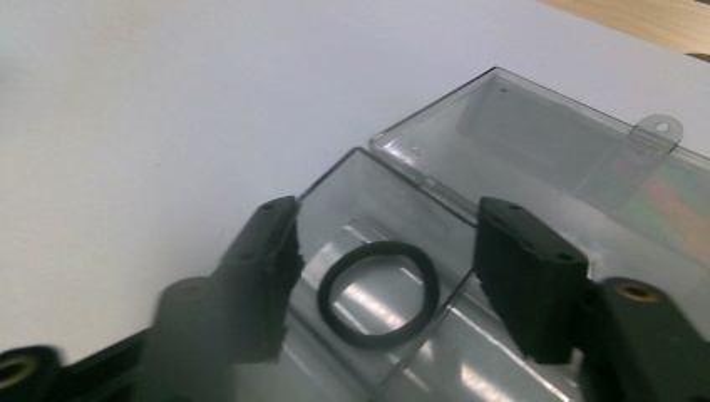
what depth is the spot at (463, 195) at
(Unit: centimetres)
17.3

distance from camera to the spot at (226, 228) (centimetres)?
17.8

Depth estimate for the spot at (568, 61), please. (Unit: centimetres)
21.7

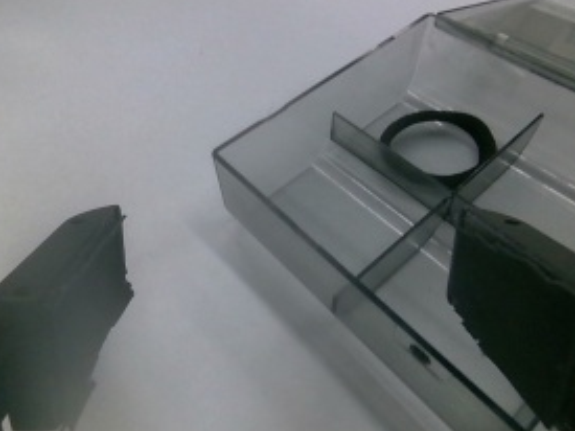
what depth is the spot at (532, 346) at
(Unit: centimetres)
7.7

distance from camera to the spot at (354, 214) (centimetres)?
19.1

Depth estimate for the spot at (446, 91), please. (Unit: centimetres)
21.9

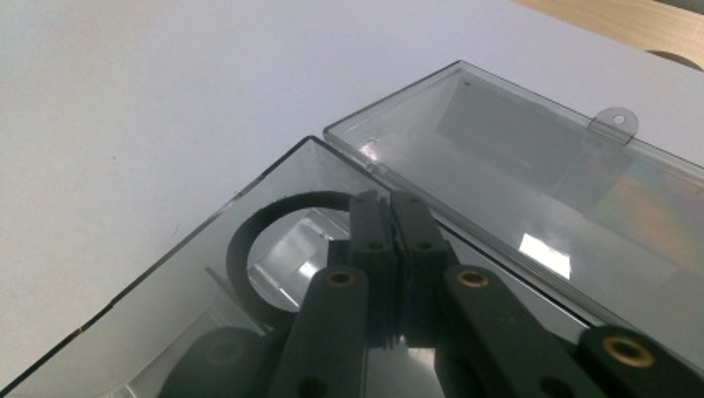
what depth is the spot at (578, 232) at
(Unit: centimetres)
15.4

distance from camera to the spot at (215, 88) (centimetres)?
22.0

Depth estimate for the box lid at (532, 199), please. (Unit: centimetres)
16.4

